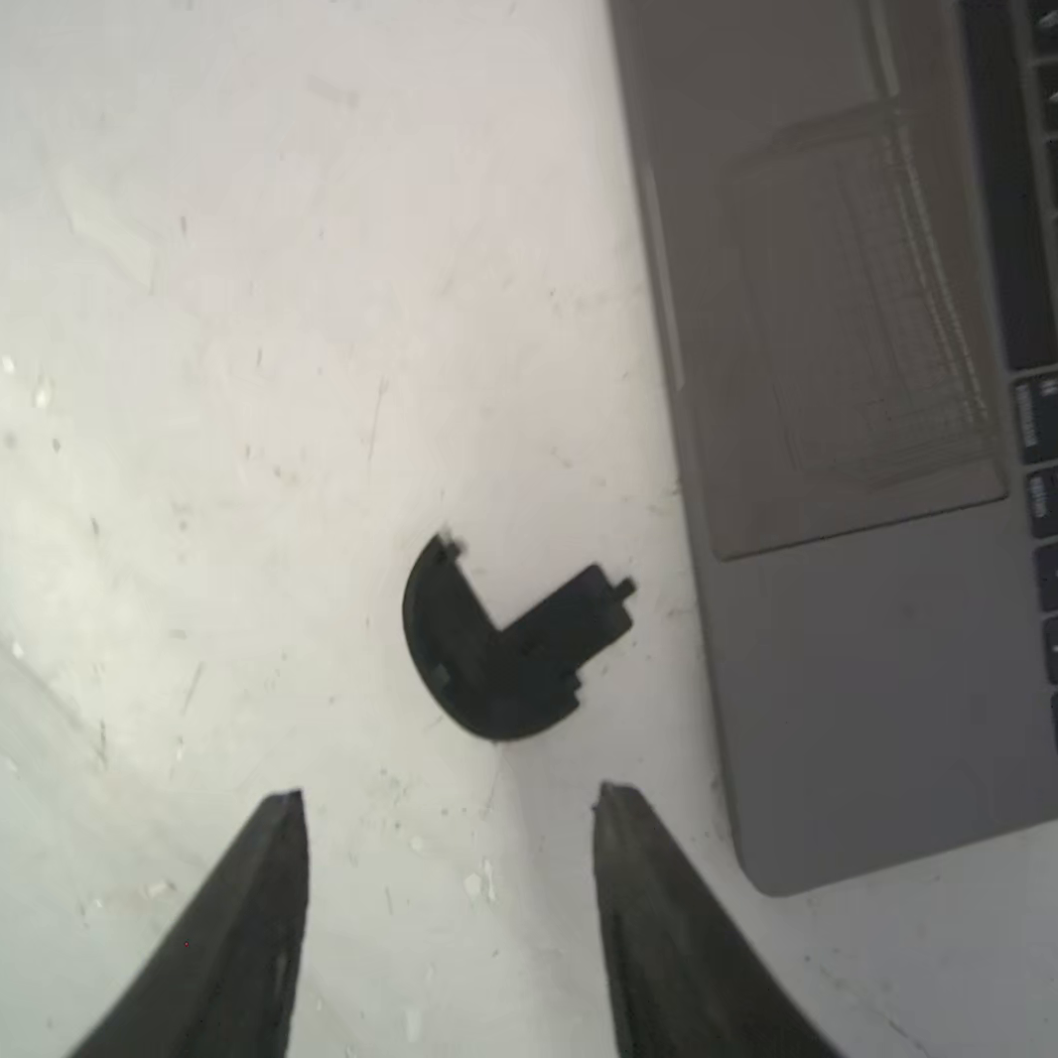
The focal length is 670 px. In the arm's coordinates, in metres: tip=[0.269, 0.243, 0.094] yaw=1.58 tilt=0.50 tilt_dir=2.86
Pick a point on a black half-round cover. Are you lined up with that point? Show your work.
Black half-round cover: at (493, 660)
Where the gripper would land: (400, 665)
Gap right in the image ≈ 0.024 m
Gap up in the image ≈ 0.001 m
Image right, in the arm's axes = (cos(yaw), sin(yaw)) = (cos(1.58), sin(1.58)) = (-0.009, 1.000)
Image up, in the arm's axes = (-sin(yaw), cos(yaw)) = (-1.000, -0.009)
Move = gap right · image right + gap up · image up = 0.024 · (-0.009, 1.000) + 0.001 · (-1.000, -0.009) = (-0.001, 0.024) m
Target = tip + move = (0.269, 0.243) + (-0.001, 0.024) = (0.268, 0.267) m
Length of the move = √((-0.001)² + 0.024²) = 0.024 m
Lined up (within 0.02 m)? 0.024 ≥ 0.02, so no
